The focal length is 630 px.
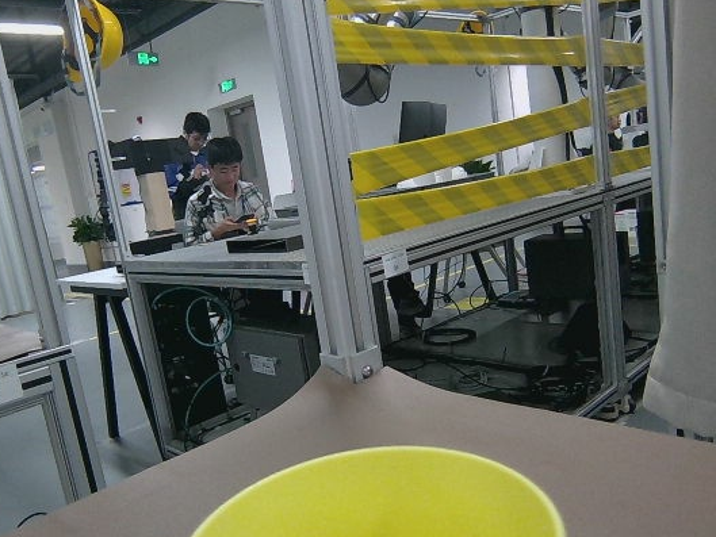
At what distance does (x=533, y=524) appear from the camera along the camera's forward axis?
150 mm

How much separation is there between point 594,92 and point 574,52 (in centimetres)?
14.9

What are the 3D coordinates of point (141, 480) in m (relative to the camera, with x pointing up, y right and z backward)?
(-0.128, -0.131, -0.373)

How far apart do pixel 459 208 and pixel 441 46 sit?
1.339ft

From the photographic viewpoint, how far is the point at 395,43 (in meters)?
1.480

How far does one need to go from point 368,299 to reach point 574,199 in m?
1.655

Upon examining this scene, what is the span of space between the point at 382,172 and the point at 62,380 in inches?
32.82

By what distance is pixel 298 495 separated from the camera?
0.183 meters

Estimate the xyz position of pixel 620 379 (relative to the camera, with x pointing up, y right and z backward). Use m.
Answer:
(-0.400, 0.945, -2.264)

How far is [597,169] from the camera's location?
2.150 meters

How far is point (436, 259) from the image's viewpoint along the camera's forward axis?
1544 mm

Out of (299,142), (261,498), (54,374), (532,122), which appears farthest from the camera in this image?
(532,122)

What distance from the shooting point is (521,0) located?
73.62 inches

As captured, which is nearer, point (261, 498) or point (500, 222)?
point (261, 498)

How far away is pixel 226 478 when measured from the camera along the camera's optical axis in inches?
14.17

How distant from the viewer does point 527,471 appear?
318 millimetres

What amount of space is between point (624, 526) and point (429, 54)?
1449 millimetres

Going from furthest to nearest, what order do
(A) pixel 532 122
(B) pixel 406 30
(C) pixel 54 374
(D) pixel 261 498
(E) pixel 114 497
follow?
(A) pixel 532 122, (B) pixel 406 30, (C) pixel 54 374, (E) pixel 114 497, (D) pixel 261 498

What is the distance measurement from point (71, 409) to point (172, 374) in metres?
1.451

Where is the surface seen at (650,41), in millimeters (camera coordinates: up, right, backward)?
(306, 394, -863)

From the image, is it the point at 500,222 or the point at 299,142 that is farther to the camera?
the point at 500,222

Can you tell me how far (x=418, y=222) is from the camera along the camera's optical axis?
154.5 centimetres
